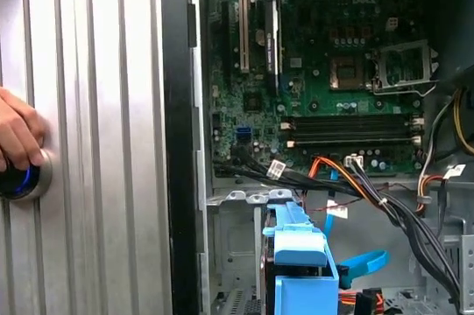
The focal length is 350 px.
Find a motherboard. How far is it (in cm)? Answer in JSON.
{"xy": [321, 58], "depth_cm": 40.1}
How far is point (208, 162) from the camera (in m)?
0.38
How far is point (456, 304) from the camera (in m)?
0.29
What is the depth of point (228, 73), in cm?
40.3
